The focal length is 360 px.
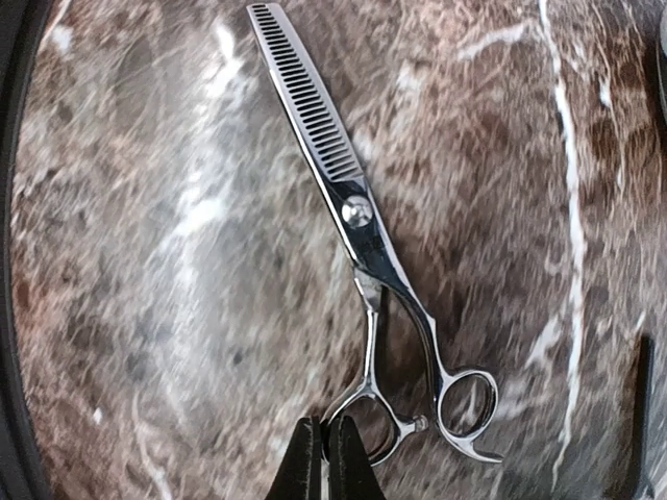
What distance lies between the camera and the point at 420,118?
0.099 m

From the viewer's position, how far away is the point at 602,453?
0.383 feet

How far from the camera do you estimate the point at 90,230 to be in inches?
3.98

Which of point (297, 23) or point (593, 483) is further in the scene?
point (593, 483)

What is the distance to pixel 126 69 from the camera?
95 millimetres

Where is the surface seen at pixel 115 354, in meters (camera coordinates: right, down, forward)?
(-0.073, 0.036, 0.106)

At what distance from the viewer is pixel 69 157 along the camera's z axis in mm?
98

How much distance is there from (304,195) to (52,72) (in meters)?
0.107

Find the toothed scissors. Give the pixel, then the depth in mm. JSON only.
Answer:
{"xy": [360, 214], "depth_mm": 99}

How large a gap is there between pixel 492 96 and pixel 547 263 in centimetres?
5.8

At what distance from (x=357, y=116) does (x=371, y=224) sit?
0.032m

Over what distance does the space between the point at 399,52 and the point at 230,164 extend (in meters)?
0.062

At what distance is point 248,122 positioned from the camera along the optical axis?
0.323 ft

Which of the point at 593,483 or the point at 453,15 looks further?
the point at 593,483

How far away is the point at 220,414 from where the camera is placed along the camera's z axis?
109 millimetres

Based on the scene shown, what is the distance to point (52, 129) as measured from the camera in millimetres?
97

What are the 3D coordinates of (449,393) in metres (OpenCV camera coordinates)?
(0.043, 0.048, 0.110)
